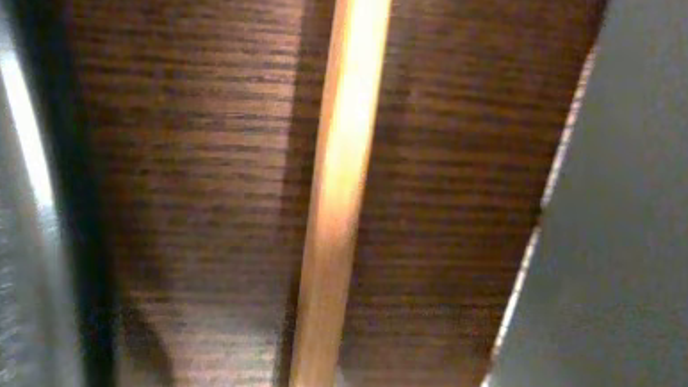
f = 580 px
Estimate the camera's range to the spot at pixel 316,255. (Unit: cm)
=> 8.7 cm
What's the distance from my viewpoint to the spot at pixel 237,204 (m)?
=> 0.089 m
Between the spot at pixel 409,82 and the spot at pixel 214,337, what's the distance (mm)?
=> 53 mm
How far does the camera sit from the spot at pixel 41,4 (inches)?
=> 2.7 in
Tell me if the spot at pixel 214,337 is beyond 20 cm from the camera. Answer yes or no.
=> No
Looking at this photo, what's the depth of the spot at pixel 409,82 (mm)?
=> 89 mm
